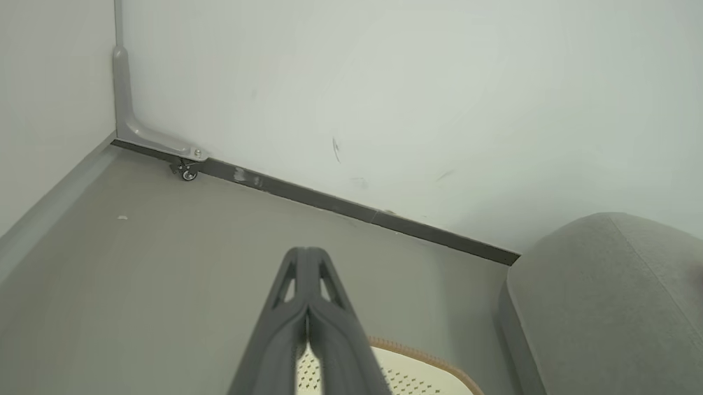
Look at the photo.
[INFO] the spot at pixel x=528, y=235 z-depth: 0.976 m
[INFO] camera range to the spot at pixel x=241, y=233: 0.753 m
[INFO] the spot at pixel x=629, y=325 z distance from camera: 0.501 m
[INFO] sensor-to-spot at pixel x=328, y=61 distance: 0.722 m
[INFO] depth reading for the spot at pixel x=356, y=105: 0.775 m
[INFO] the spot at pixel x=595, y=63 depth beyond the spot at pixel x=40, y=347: 0.289 m
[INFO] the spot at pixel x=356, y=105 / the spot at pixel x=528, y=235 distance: 0.600 m
